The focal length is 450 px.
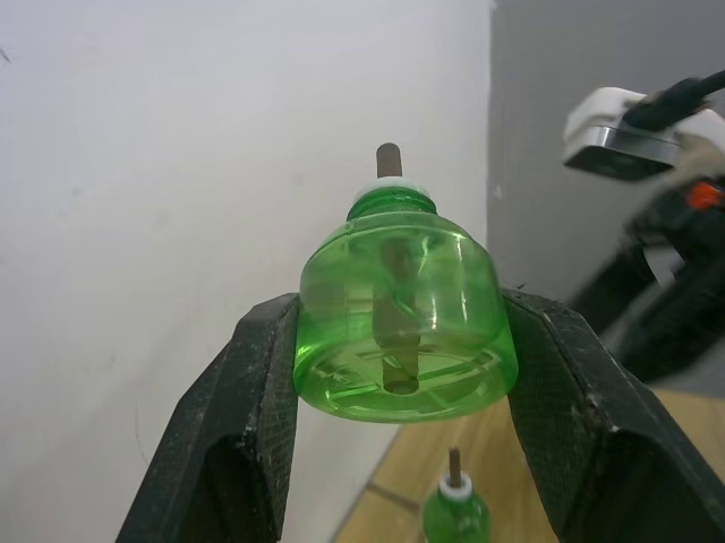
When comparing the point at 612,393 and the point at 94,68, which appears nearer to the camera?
the point at 612,393

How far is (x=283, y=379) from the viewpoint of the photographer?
78 mm

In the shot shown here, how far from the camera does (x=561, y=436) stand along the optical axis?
6.7 cm

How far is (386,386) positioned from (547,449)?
0.03 meters

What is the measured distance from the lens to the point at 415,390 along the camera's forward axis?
0.292ft

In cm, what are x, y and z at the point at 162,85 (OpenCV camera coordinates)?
(-8.5, -7.8, 18.7)

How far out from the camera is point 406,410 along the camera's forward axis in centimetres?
9.4

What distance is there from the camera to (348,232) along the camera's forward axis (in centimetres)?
9.6

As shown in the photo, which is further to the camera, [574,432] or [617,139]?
[617,139]

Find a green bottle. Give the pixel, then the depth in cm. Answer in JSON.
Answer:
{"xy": [395, 341], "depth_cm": 7.6}

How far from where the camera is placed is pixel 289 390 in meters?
0.08

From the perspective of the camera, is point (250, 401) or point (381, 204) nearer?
point (250, 401)

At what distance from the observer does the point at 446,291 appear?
0.08 m

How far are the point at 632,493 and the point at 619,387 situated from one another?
0.01 m

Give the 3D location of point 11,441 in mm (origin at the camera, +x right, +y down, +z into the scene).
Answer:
(-120, 58, 150)

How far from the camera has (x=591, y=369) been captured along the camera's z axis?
0.06m

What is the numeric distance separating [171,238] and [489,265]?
155 millimetres
